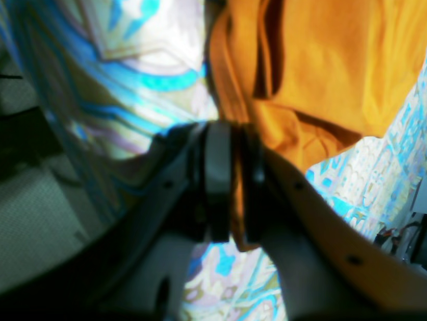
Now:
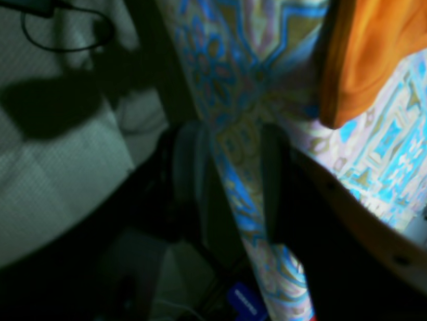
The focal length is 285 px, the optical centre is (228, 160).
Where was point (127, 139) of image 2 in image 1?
[70, 199]
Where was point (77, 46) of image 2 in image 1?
[7, 113]
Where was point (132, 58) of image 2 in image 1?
hidden
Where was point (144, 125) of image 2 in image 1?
hidden
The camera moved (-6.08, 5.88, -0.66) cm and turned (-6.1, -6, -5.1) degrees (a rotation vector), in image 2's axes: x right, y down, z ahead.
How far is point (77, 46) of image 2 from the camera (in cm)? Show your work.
In image 1: (7, 113)
Lens distortion: small
Corrected for the turn = (7, 113) rotated by (6.1, 6, 5.1) degrees = (52, 68)
Disparity in x = 52 - 77 = -25 px
Pixels from centre = 52 - 228 = -176 px
Depth = (focal length * move right - pixels from centre * move ahead) / disparity = (285 * (-6.08) - (-176) * (-0.66)) / (-25) = (-1732.8 - 116.16) / (-25) = -1848.96 / (-25) = 74.0 cm
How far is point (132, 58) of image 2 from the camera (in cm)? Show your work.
In image 1: hidden, so can't triangulate
Estimated depth: about 82.0 cm
